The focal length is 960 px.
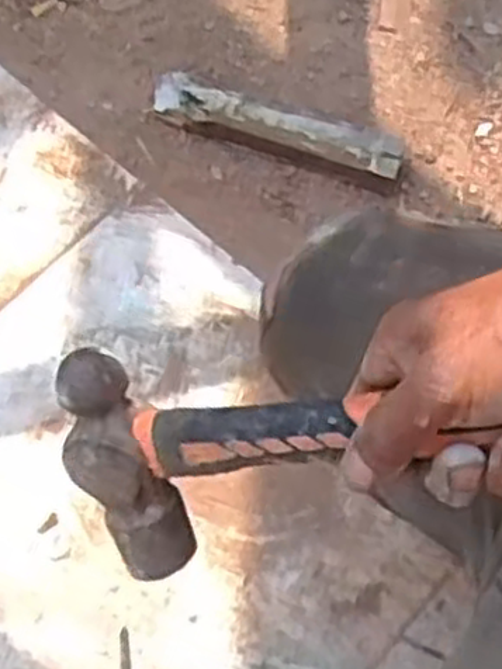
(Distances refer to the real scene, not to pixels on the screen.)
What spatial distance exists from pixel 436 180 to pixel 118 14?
338 mm

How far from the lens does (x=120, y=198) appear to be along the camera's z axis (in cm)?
81.7

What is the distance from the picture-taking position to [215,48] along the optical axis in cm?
86.0

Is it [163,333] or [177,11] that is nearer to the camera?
[163,333]

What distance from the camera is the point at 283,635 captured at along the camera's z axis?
27.44 inches

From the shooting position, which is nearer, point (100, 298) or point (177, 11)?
point (100, 298)

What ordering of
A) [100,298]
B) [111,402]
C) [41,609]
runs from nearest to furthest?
1. [111,402]
2. [41,609]
3. [100,298]

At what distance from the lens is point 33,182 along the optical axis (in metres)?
0.828

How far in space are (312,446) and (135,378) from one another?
14.34 inches

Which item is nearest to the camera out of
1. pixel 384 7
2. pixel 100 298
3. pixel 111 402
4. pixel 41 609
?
pixel 111 402

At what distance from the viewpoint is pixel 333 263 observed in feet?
1.633

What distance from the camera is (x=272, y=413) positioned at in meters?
0.426

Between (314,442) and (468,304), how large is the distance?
0.096 m

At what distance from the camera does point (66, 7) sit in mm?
887

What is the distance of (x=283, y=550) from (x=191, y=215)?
11.09 inches

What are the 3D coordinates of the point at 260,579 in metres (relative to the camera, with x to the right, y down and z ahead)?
(0.008, 0.174, 0.709)

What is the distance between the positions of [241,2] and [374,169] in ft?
0.756

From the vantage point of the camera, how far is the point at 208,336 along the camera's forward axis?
771 millimetres

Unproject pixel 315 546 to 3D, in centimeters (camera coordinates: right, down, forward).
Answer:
(4.7, 15.2, 71.3)

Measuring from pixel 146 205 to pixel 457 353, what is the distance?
496 mm

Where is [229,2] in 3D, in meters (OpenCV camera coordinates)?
(-0.020, -0.314, 0.885)

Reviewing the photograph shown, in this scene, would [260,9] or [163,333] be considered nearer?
[163,333]

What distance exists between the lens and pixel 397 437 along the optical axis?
1.229 ft
